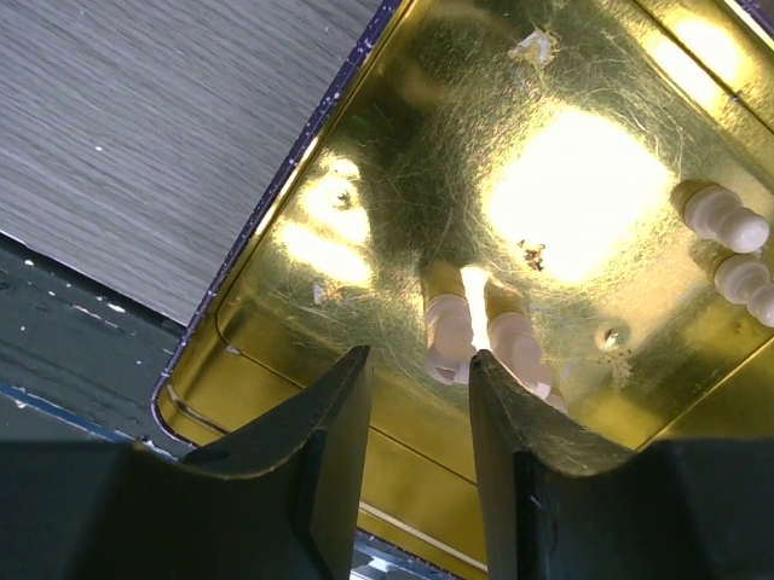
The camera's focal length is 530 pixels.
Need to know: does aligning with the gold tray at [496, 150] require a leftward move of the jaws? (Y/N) N.
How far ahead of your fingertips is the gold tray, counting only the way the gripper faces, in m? Roughly 0.058m.
